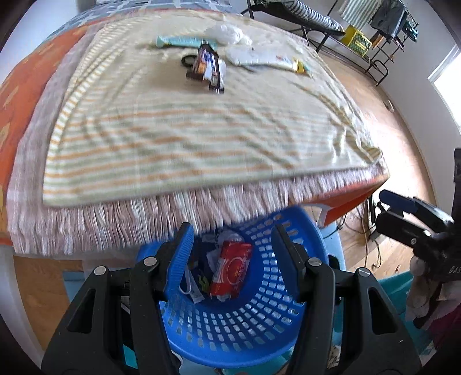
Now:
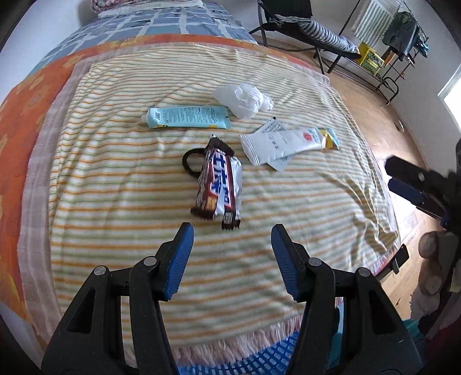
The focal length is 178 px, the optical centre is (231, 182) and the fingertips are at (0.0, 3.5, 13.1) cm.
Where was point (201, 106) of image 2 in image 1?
[195, 37]
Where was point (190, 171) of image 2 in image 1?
[186, 64]
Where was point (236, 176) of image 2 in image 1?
[221, 67]
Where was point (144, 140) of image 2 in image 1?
[153, 52]
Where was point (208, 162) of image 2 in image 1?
[200, 53]
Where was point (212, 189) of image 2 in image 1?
[202, 60]
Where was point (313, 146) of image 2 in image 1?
[284, 64]
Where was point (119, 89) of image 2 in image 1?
[131, 32]
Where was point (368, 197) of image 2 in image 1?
[345, 113]
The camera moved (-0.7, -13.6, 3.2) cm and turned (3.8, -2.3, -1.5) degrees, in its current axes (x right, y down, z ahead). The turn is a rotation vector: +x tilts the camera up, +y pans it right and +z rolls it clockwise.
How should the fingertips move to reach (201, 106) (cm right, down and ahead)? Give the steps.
In image 1: (195, 37)
Lens distortion: too large to triangulate
Depth ~ 21.0 cm
Right of the camera ~ -3.8 cm
Down from the camera ~ -9.6 cm
From the fingertips = (right, down, depth) - fingertips = (-3.8, -9.6, 21.0) - (0.0, 3.5, 13.1) = (-3.8, -13.1, 7.9) cm
Between the fingers? no
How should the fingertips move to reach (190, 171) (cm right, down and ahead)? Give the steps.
In image 1: (186, 64)
Lens distortion: too large to triangulate
Depth ~ 17.7 cm
Right of the camera = (x - centre x) * depth / focal length = (190 - 231) * 17.7 / 178 = -4.1 cm
Down from the camera = (y - centre y) * depth / focal length = (171 - 182) * 17.7 / 178 = -1.1 cm
From the fingertips = (right, down, depth) - fingertips = (-4.1, -1.1, 17.7) - (0.0, 3.5, 13.1) = (-4.1, -4.6, 4.6) cm
Between the fingers? no
